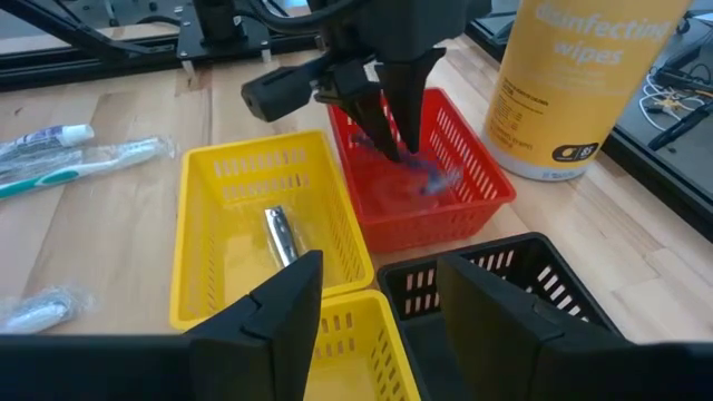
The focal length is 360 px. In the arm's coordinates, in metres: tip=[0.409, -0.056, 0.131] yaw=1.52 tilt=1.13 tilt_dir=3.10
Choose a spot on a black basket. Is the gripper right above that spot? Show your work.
Black basket: pixel (520, 256)
Where the gripper would land: below the picture
Offset right in the picture ≈ 0.094 m
Offset up in the picture ≈ 0.076 m
Picture right, in the arm's axes = (cos(yaw), sin(yaw)) = (cos(1.52), sin(1.52)) = (0.051, 0.999)
Picture up, in the arm's axes = (-sin(yaw), cos(yaw)) = (-0.999, 0.051)
Move = offset right * picture right + offset up * picture up = 0.094 * (0.051, 0.999) + 0.076 * (-0.999, 0.051) = (-0.071, 0.098) m
Goal = tip + move = (0.409, -0.056) + (-0.071, 0.098) = (0.338, 0.042) m
Length of the move = sqrt((-0.071)^2 + 0.098^2) = 0.121 m
Lined up (within 0.02 m)? 0.121 >= 0.02, so no
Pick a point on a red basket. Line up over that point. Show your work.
Red basket: pixel (407, 218)
Where the gripper would land: below the picture
Offset right in the picture ≈ 0.023 m
Offset up in the picture ≈ 0.101 m
Picture right, in the arm's axes = (cos(yaw), sin(yaw)) = (cos(1.52), sin(1.52)) = (0.051, 0.999)
Picture up, in the arm's axes = (-sin(yaw), cos(yaw)) = (-0.999, 0.051)
Move = offset right * picture right + offset up * picture up = 0.023 * (0.051, 0.999) + 0.101 * (-0.999, 0.051) = (-0.100, 0.028) m
Goal = tip + move = (0.409, -0.056) + (-0.100, 0.028) = (0.309, -0.028) m
Length of the move = sqrt((-0.100)^2 + 0.028^2) = 0.104 m
Lined up before the move (within 0.02 m)? 0.104 >= 0.02, so no
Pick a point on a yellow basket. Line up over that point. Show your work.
Yellow basket: pixel (243, 177)
Where the gripper would land: below the picture
Offset right in the picture ≈ -0.108 m
Offset up in the picture ≈ 0.169 m
Picture right, in the arm's axes = (cos(yaw), sin(yaw)) = (cos(1.52), sin(1.52)) = (0.051, 0.999)
Picture up, in the arm's axes = (-sin(yaw), cos(yaw)) = (-0.999, 0.051)
Move = offset right * picture right + offset up * picture up = -0.108 * (0.051, 0.999) + 0.169 * (-0.999, 0.051) = (-0.174, -0.099) m
Goal = tip + move = (0.409, -0.056) + (-0.174, -0.099) = (0.235, -0.155) m
Length of the move = sqrt((-0.174)^2 + (-0.099)^2) = 0.200 m
Lined up before the move (within 0.02 m)? 0.200 >= 0.02, so no
